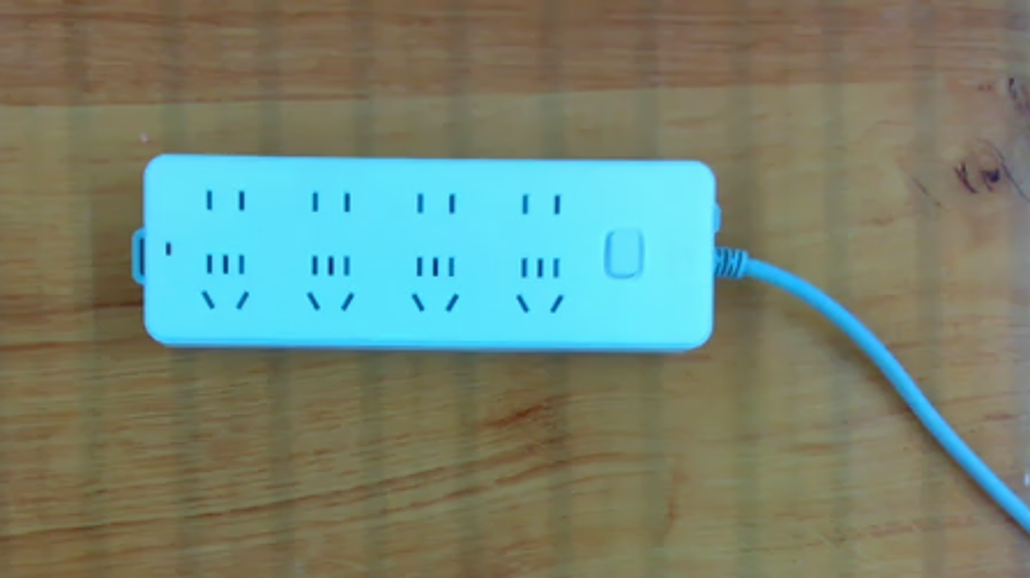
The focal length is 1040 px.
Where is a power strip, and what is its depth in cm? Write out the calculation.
Position in the image: (438, 254)
Edge pixels: (424, 349), (427, 161)
Apparent size = √((427 − 424)² + (349 − 161)²) = 188 px
Actual size ≈ 7.4 cm
Depth = focal length × actual size / apparent size = 1040 × 7.4 / 188 = 40.9 cm
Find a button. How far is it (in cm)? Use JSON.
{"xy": [623, 242], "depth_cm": 41.1}
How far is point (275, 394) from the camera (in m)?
0.437
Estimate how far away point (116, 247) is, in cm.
43.4
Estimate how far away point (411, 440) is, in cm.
43.9
